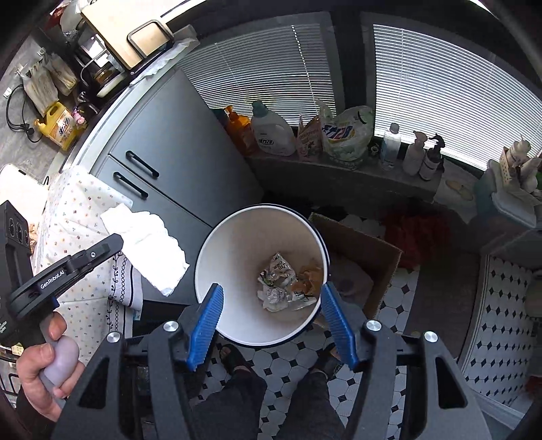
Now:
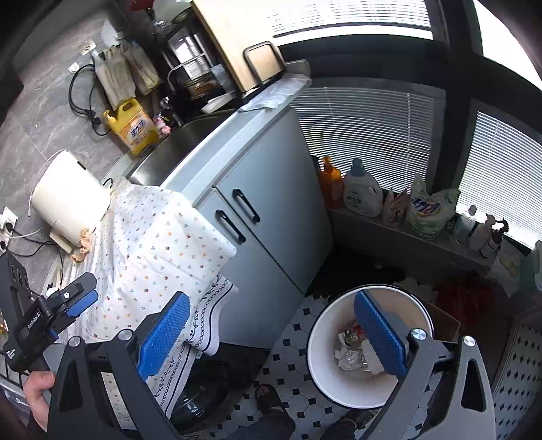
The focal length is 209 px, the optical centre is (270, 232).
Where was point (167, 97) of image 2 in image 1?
[82, 92]
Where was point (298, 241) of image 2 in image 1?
[214, 192]
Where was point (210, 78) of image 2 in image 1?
[110, 66]
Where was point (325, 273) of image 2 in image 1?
hidden
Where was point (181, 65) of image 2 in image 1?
[92, 60]
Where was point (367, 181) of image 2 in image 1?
[272, 119]
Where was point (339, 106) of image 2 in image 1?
[233, 57]
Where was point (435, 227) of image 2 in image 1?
[353, 152]
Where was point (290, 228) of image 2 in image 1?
[200, 179]
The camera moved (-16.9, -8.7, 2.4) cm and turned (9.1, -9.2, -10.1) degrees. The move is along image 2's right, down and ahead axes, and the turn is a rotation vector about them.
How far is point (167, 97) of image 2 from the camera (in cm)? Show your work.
Same point in image 1: (82, 92)
Lens distortion: too large to triangulate
Depth ≈ 54.3 cm
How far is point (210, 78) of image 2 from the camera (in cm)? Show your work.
Same point in image 1: (110, 66)
Lens distortion: too large to triangulate
Depth ≈ 46.0 cm
